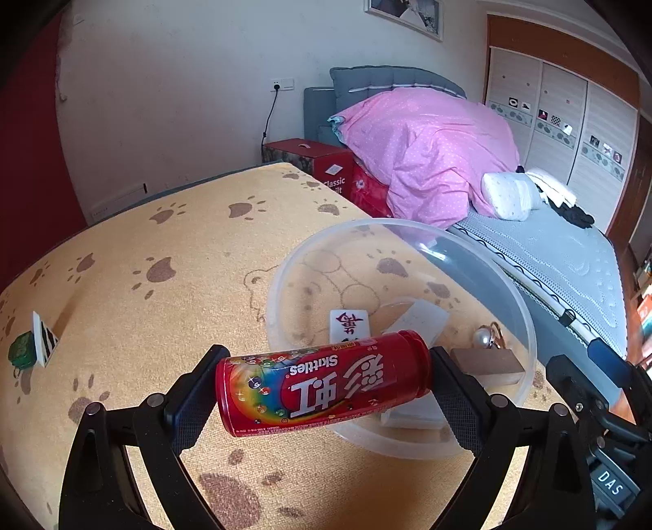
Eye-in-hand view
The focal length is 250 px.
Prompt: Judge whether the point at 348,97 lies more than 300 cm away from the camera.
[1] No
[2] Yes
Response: 1

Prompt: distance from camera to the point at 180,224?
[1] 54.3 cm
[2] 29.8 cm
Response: 2

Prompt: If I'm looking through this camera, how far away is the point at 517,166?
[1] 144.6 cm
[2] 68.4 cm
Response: 1

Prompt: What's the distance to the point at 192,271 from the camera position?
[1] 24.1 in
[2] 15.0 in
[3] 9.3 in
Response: 3

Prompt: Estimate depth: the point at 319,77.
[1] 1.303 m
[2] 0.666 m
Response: 1

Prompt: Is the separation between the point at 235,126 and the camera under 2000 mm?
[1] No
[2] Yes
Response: 2

